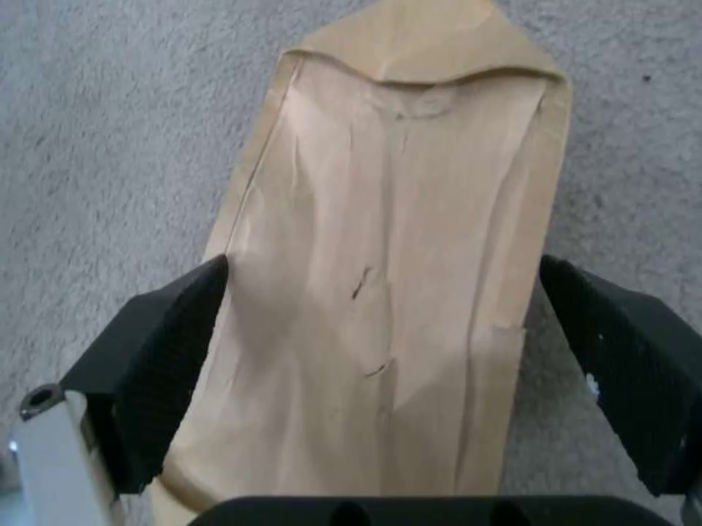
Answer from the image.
Depth reading at pixel (506,326)? (in mm) Leave out the unit.

94

Depth estimate for pixel (569,279), please. (in mm) Leave out the unit.

107

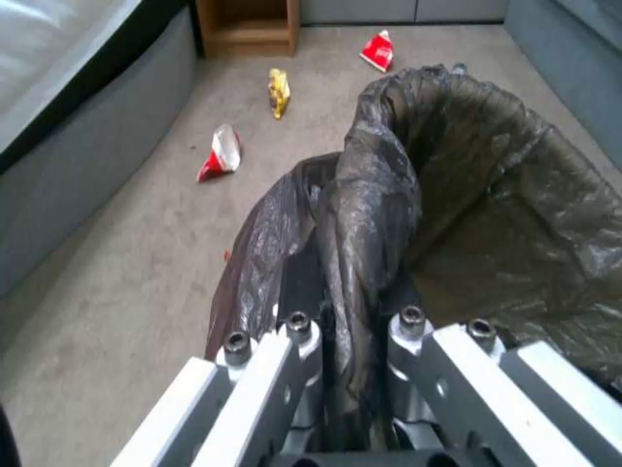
Depth reading at pixel (190,120)? (in mm) Leave out the unit.

1040

Depth estimate for pixel (204,200), please. (in mm) Leave out the unit.

776

